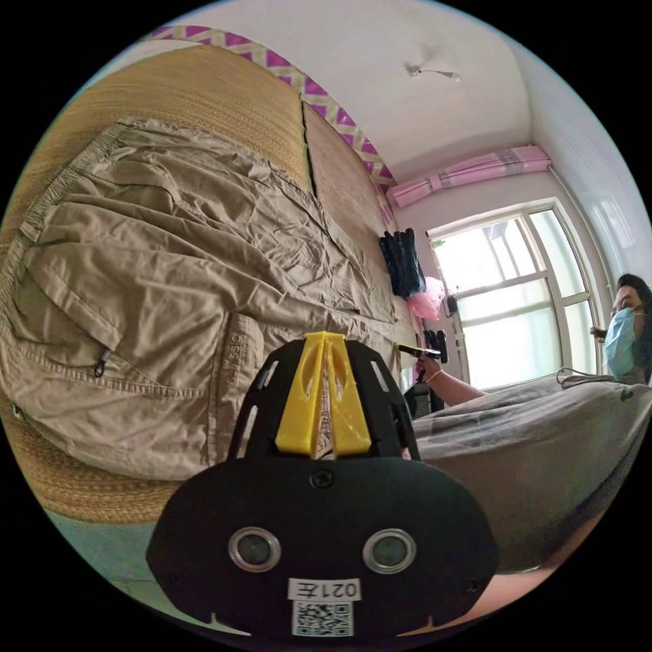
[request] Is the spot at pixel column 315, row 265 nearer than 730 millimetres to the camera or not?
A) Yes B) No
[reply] A
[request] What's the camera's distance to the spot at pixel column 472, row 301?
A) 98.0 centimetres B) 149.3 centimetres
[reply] B
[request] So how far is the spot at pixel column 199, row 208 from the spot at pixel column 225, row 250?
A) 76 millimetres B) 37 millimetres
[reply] A
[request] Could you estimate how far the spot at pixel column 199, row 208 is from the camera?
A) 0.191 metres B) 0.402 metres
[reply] A
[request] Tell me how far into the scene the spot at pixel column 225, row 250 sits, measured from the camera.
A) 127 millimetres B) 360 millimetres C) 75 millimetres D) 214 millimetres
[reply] D
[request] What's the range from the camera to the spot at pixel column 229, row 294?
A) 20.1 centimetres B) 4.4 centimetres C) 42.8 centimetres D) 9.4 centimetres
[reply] A
